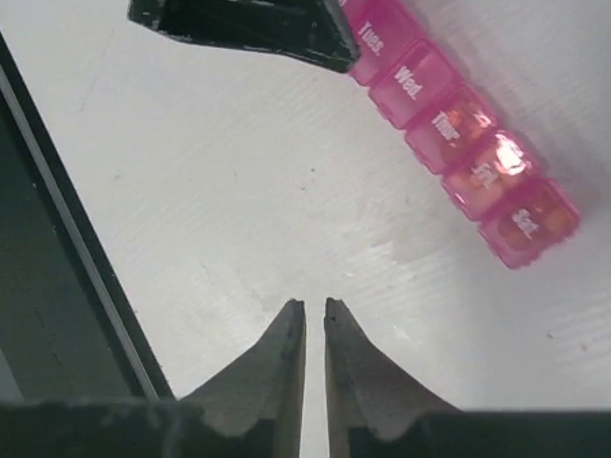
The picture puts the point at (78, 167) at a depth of 39.7 cm.
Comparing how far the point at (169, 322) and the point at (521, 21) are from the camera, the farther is the point at (169, 322).
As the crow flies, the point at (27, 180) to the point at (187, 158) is 15.6 cm.
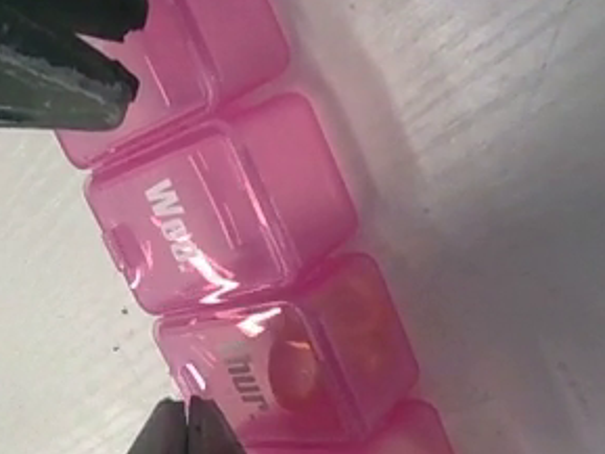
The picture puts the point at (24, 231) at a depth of 19.3 cm.
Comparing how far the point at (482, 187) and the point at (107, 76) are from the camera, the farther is the point at (482, 187).
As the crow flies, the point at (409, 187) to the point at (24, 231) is 10.2 cm.
